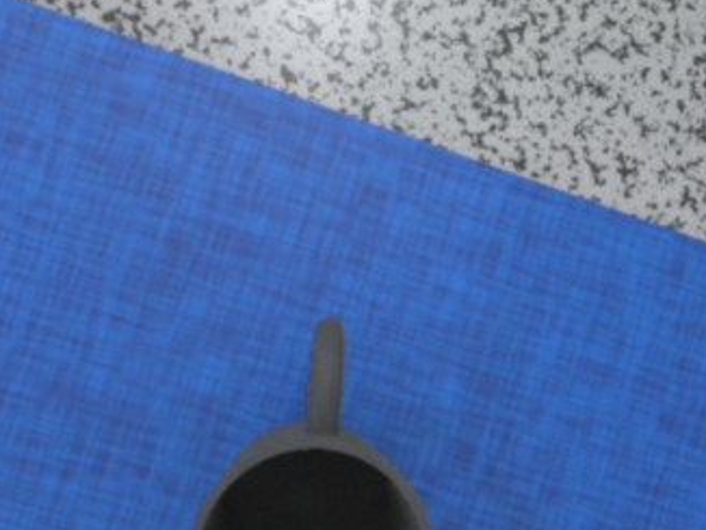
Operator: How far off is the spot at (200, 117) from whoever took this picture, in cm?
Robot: about 32.0 centimeters
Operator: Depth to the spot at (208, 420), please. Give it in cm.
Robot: about 30.4 centimeters
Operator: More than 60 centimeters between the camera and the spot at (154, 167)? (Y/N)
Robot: N
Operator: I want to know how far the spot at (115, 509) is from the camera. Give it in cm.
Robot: about 29.8 centimeters
